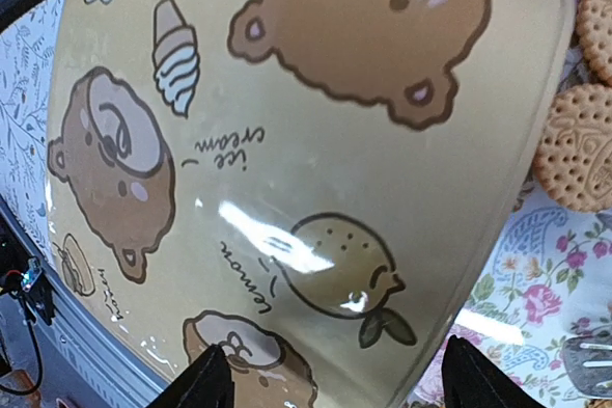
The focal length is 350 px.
Operator: If I poke the floral cloth at (561, 276) on its right side, will it slide toward the centre of the photo?
Options: yes | no
Robot: yes
Operator: Viewed in portrait after a clockwise quarter-turn, does the round golden cookie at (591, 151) lie toward the bottom or top?
Options: top | bottom
Robot: bottom
Operator: If I slice the image with a vertical cut through the gripper, which piece, right or left, would not contain the round golden cookie?
Options: right | left
Robot: left
